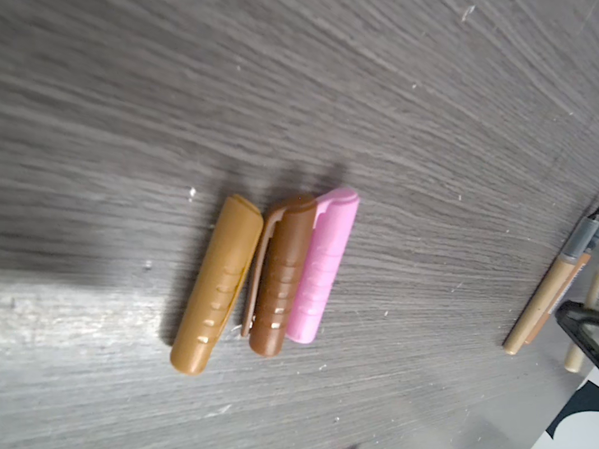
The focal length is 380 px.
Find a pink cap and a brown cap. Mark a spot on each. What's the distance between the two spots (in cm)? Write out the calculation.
Pink cap: pixel (335, 213), depth: about 12.9 cm
Brown cap: pixel (290, 220), depth: about 12.1 cm
Offset across the image: about 1.6 cm
Depth offset = 12.9 - 12.1 = 0.8 cm
Straight-line distance = sqrt(offset across the image^2 + depth offset^2) = sqrt(1.6^2 + 0.8^2) = 1.8 cm
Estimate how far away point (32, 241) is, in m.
0.095
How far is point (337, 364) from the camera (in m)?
0.195
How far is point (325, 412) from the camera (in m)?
0.214
